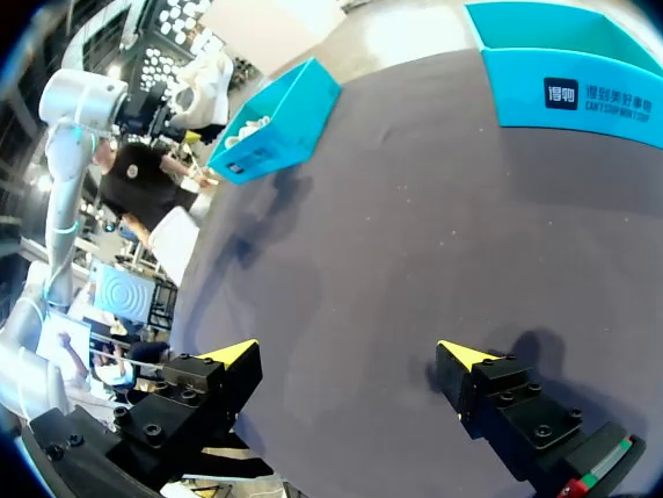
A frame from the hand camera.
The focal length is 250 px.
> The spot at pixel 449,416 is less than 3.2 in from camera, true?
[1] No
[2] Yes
1
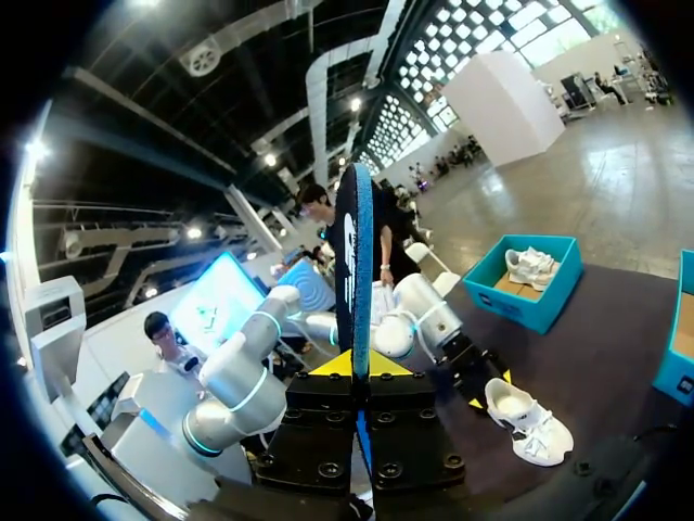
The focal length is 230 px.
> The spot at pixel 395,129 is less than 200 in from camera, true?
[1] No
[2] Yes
1
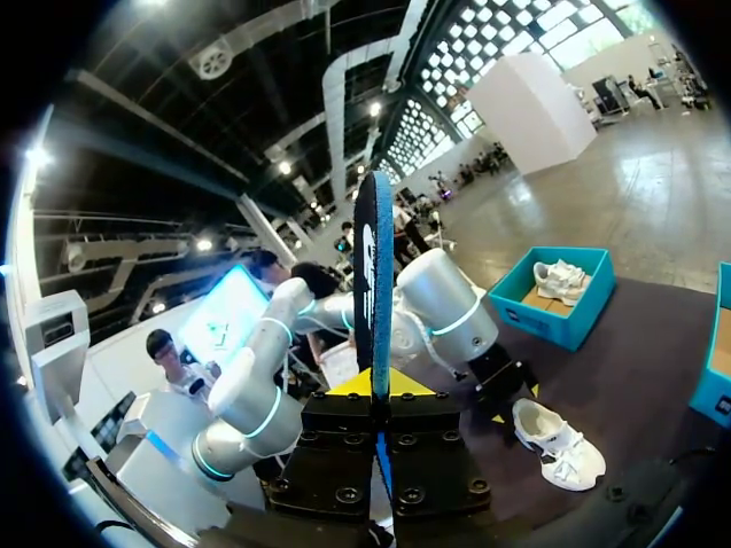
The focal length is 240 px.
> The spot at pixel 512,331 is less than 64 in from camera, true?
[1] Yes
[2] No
1
